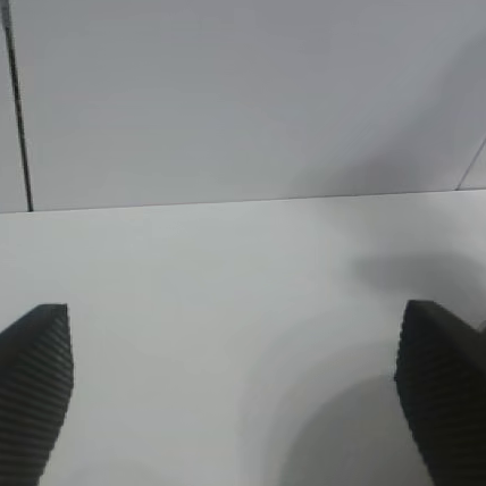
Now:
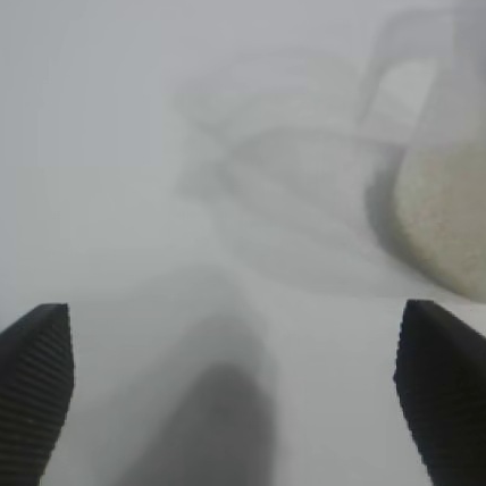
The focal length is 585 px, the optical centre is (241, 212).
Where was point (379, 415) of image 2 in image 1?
out of view
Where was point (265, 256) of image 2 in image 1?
out of view
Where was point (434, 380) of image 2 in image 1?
on the gripper
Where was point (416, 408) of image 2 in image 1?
on the gripper
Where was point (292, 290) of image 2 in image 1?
out of view
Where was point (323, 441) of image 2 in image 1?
out of view
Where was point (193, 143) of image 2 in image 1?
out of view
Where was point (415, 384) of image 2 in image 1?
on the gripper
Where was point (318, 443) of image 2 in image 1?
out of view
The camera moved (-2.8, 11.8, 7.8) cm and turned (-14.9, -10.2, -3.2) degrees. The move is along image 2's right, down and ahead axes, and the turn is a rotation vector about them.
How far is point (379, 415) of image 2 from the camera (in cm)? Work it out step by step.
Same point in image 1: out of view, so can't triangulate
Estimated depth: about 18.0 cm
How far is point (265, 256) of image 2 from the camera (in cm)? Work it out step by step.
Same point in image 1: out of view, so can't triangulate
Estimated depth: about 21.0 cm
